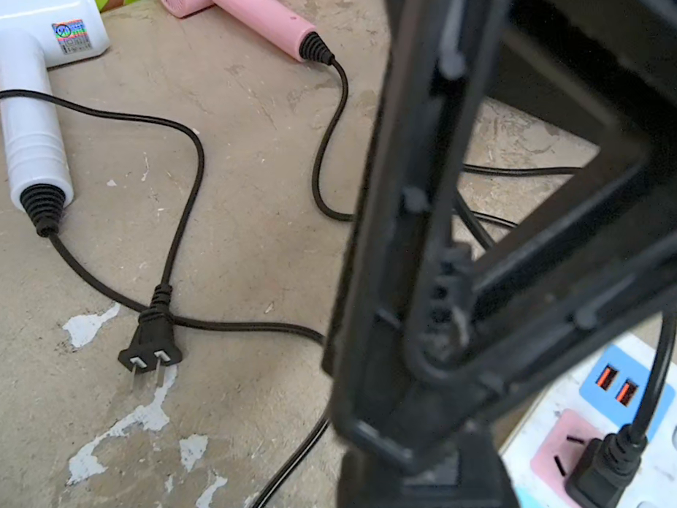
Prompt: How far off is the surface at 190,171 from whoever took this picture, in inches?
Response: Approx. 14.6 in.

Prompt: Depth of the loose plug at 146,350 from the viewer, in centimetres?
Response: Approx. 26.5 cm.

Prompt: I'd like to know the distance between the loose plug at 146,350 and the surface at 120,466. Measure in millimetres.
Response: Approx. 50 mm.

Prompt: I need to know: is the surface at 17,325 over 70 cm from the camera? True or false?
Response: False.

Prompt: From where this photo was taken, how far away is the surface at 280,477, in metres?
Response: Approx. 0.238 m.

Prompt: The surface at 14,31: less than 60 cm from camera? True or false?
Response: True.

